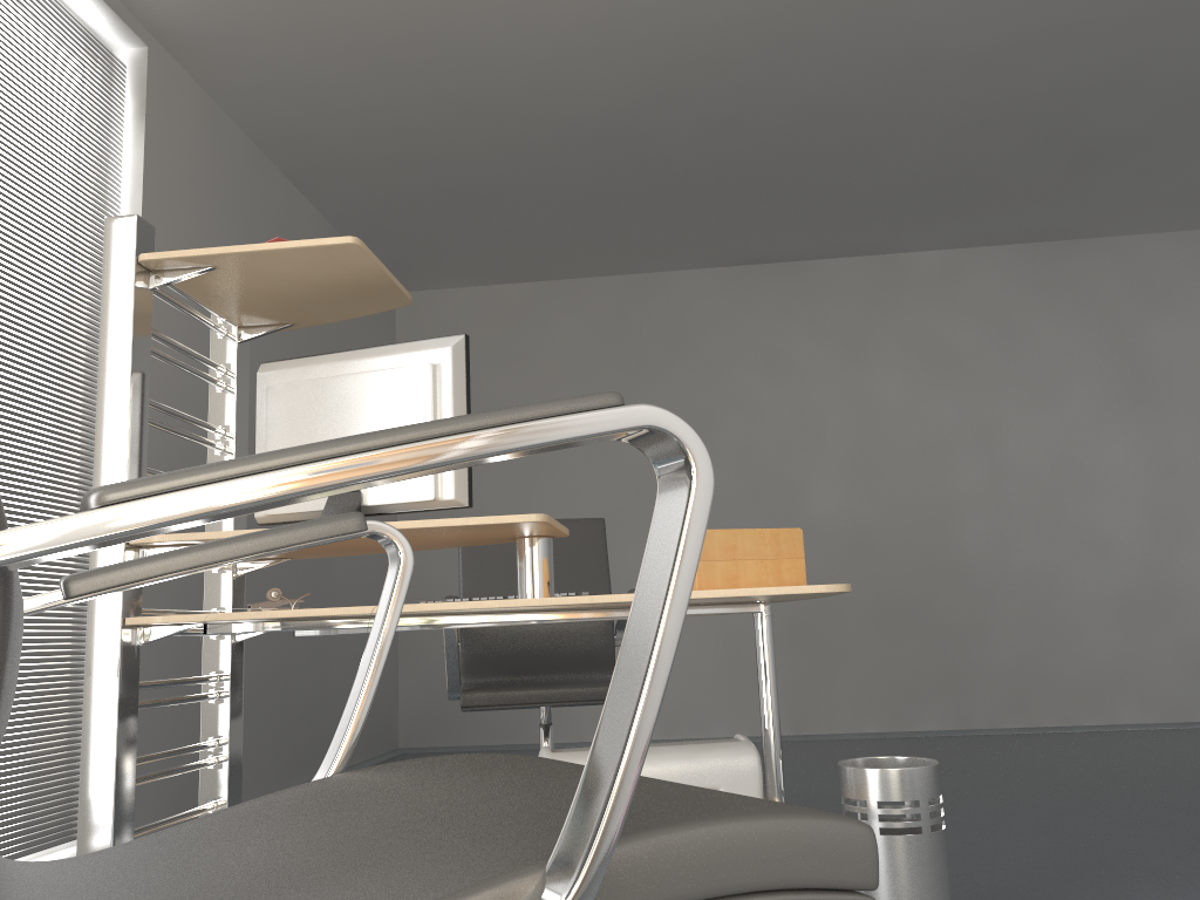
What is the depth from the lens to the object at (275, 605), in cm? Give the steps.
Edges: (248, 605), (302, 603)
Actual size across the view ≈ 12.8 cm
Size in pixels = √((302 − 248)² + (605 − 603)²) = 54 px
Focal length ≈ 1040 px
Distance from the camera = focal length × actual size ÷ size in pixels = 1040 × 12.8 ÷ 54 = 246.5 cm
